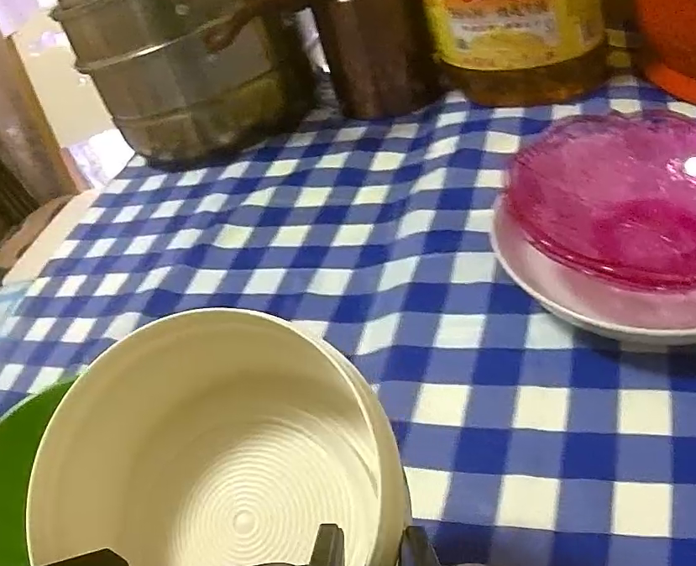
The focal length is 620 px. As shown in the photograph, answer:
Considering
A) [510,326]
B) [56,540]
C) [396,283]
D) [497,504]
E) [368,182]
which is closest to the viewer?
[56,540]

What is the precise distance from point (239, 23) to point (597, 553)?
507 millimetres

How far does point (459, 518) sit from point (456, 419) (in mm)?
61

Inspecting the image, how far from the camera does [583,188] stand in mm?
407

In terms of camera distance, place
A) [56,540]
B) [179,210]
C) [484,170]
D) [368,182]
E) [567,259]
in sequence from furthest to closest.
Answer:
[179,210] → [368,182] → [484,170] → [567,259] → [56,540]

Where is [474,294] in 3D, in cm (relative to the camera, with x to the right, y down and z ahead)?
(8.1, 0.6, 39.8)

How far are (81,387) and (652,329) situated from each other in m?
0.258

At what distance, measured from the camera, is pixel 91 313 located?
0.524 metres

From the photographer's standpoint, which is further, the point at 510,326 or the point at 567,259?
the point at 510,326

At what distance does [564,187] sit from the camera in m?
0.404

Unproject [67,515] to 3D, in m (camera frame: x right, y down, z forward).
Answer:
(-0.084, 0.065, 0.164)

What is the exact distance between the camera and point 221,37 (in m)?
0.541

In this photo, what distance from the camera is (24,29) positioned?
144.3cm

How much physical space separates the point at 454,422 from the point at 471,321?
7.8 cm

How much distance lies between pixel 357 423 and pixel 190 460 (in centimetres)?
5.9

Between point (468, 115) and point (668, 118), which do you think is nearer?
point (668, 118)

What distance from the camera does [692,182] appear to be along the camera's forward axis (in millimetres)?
381

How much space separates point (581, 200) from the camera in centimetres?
40.3

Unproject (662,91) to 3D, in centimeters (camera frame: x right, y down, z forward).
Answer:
(29.4, -19.3, 53.0)

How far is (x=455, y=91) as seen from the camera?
65.0cm

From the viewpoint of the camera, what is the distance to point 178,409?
7.47 inches

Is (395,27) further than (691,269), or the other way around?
(395,27)

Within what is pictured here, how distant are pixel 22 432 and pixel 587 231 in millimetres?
371
